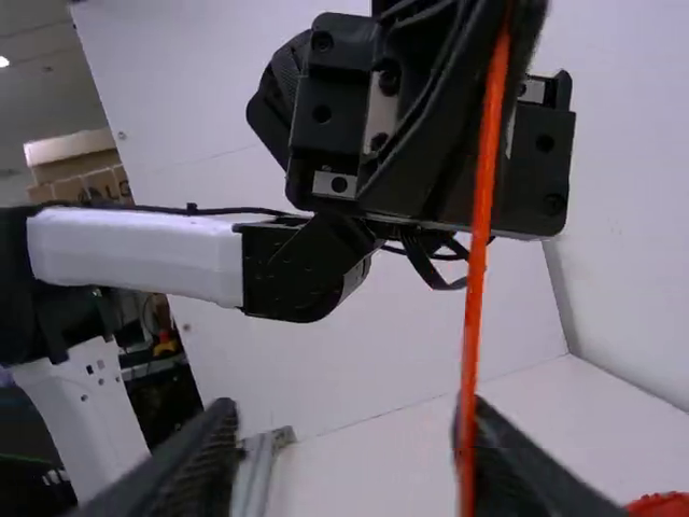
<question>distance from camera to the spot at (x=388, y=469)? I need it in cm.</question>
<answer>Looks like 69.8 cm.</answer>
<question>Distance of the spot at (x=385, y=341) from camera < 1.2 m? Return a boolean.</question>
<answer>true</answer>
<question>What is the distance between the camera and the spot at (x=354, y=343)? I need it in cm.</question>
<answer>About 87.0 cm.</answer>
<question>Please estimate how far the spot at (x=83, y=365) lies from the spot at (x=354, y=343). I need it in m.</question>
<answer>It's about 0.580 m.</answer>
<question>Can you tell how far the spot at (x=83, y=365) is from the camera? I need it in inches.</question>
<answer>The spot at (x=83, y=365) sits about 13.6 in away.</answer>
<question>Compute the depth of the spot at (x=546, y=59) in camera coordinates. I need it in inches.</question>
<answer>Depth: 29.7 in.</answer>
